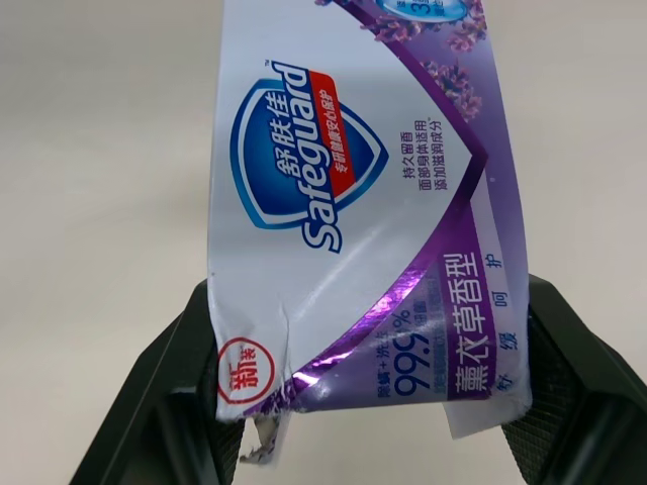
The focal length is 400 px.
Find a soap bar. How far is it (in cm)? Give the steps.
Location: (369, 268)
Opposite edges: (210, 210), (520, 210)
Apparent span = 520 - 210 = 310 px
True span: about 5.5 cm
Distance = focal length * true span / apparent span = 400 * 5.5 / 310 = 7.1 cm
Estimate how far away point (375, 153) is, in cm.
7.5
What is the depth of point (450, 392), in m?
0.063
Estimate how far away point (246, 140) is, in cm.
7.4
